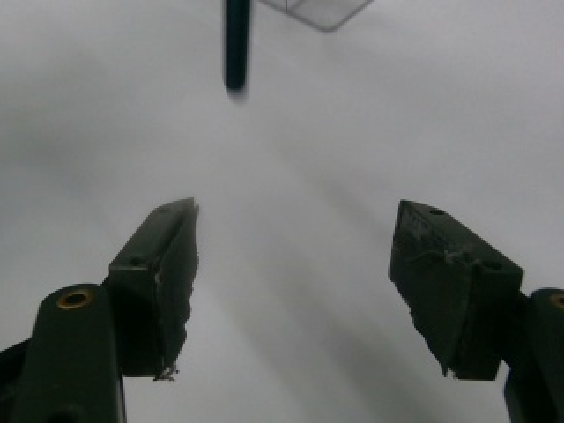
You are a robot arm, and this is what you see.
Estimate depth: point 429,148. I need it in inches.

8.7 inches

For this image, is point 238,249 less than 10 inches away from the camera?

Yes

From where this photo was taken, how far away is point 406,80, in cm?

24.8 centimeters

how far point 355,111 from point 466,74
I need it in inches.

2.9 inches

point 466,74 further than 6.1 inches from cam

Yes

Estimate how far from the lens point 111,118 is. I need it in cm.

25.8 centimeters

